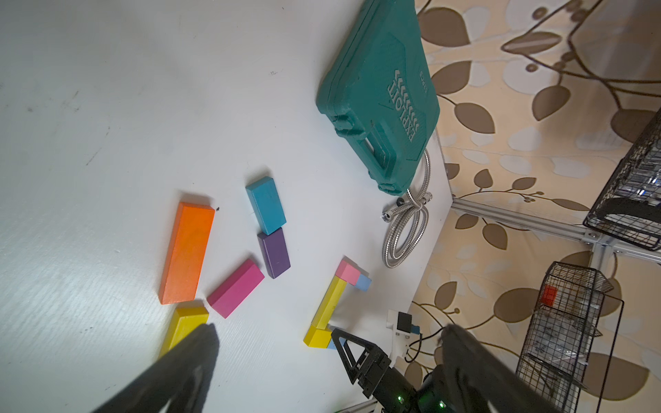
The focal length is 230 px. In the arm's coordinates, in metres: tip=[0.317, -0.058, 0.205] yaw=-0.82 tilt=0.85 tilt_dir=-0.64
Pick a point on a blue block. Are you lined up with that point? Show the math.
Blue block: pixel (262, 192)
Where the gripper would land if lowered straight down: (181, 220)
Error right in the image ≈ 0.083 m
Error up in the image ≈ 0.006 m
Image right, in the arm's axes = (cos(yaw), sin(yaw)) = (cos(-0.82), sin(-0.82)) = (0.682, -0.731)
Image up, in the arm's axes = (-sin(yaw), cos(yaw)) = (0.731, 0.682)
Move = error right × image right + error up × image up = 0.083 × (0.682, -0.731) + 0.006 × (0.731, 0.682) = (0.061, -0.057) m
New position = tip + move = (0.317, -0.058) + (0.061, -0.057) = (0.378, -0.115) m
Length of the move = √(0.061² + (-0.057)²) = 0.083 m
Lined up (within 0.02 m)? 0.083 ≥ 0.02, so no
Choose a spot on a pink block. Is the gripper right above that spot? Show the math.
Pink block: pixel (232, 291)
Where the gripper would land if lowered straight down: (181, 220)
Error right in the image ≈ 0.034 m
Error up in the image ≈ -0.094 m
Image right, in the arm's axes = (cos(yaw), sin(yaw)) = (cos(-0.82), sin(-0.82)) = (0.682, -0.731)
Image up, in the arm's axes = (-sin(yaw), cos(yaw)) = (0.731, 0.682)
Move = error right × image right + error up × image up = 0.034 × (0.682, -0.731) + (-0.094) × (0.731, 0.682) = (-0.046, -0.089) m
New position = tip + move = (0.317, -0.058) + (-0.046, -0.089) = (0.271, -0.147) m
Length of the move = √((-0.046)² + (-0.089)²) = 0.100 m
Lined up (within 0.02 m)? 0.100 ≥ 0.02, so no
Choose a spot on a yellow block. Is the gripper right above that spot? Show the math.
Yellow block: pixel (329, 303)
Where the gripper would land if lowered straight down: (181, 220)
Error right in the image ≈ 0.195 m
Error up in the image ≈ -0.209 m
Image right, in the arm's axes = (cos(yaw), sin(yaw)) = (cos(-0.82), sin(-0.82)) = (0.682, -0.731)
Image up, in the arm's axes = (-sin(yaw), cos(yaw)) = (0.731, 0.682)
Move = error right × image right + error up × image up = 0.195 × (0.682, -0.731) + (-0.209) × (0.731, 0.682) = (-0.020, -0.285) m
New position = tip + move = (0.317, -0.058) + (-0.020, -0.285) = (0.297, -0.343) m
Length of the move = √((-0.020)² + (-0.285)²) = 0.286 m
Lined up (within 0.02 m)? 0.286 ≥ 0.02, so no
